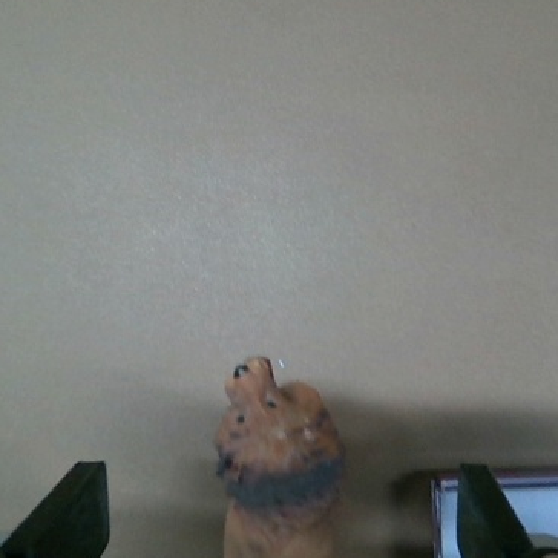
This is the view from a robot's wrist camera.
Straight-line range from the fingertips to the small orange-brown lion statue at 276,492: 26 mm.
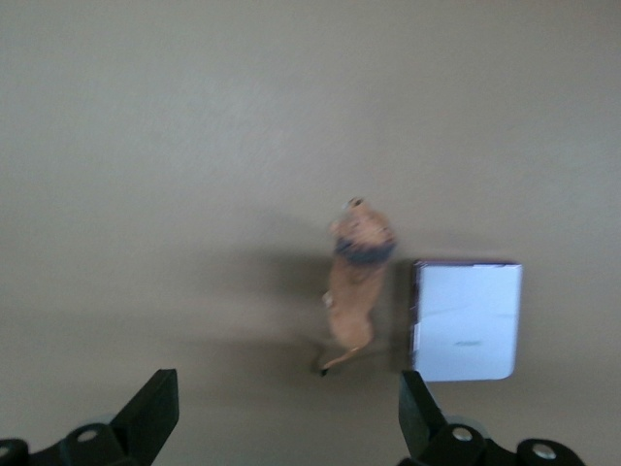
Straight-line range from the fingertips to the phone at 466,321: 155 mm.
